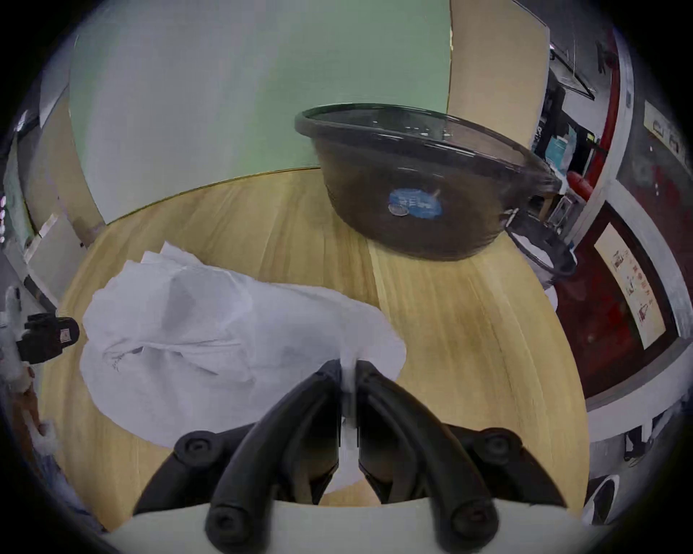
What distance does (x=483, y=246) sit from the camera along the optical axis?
0.235 m

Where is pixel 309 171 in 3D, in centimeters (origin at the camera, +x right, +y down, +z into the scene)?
(-8.6, -24.1, 42.7)

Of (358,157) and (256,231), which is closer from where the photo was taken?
(358,157)

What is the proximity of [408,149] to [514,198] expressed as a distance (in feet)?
0.378

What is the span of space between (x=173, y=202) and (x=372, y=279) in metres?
0.551

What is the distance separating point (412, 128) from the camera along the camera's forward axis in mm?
343

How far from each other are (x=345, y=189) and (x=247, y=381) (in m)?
0.232

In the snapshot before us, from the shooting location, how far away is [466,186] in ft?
0.463

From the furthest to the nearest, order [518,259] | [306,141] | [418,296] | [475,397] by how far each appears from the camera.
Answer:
[306,141] > [518,259] > [418,296] > [475,397]

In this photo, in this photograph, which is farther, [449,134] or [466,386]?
[449,134]

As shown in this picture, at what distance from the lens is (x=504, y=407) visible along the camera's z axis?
0.432 feet

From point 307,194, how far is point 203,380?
13.20 inches

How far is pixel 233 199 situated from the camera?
365 millimetres

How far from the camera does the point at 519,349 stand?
0.168 metres

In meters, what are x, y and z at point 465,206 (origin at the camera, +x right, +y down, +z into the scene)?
(0.112, -0.067, 0.166)

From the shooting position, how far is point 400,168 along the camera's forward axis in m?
0.151

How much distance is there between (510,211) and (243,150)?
0.517 m

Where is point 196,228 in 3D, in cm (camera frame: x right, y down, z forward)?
(-27.5, -8.9, 30.6)

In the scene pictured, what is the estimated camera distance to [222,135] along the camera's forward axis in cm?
34.0

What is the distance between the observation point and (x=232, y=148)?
369 millimetres

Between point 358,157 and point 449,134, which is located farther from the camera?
point 449,134

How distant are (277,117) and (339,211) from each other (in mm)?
287

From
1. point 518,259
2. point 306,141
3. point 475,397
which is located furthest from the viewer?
point 306,141
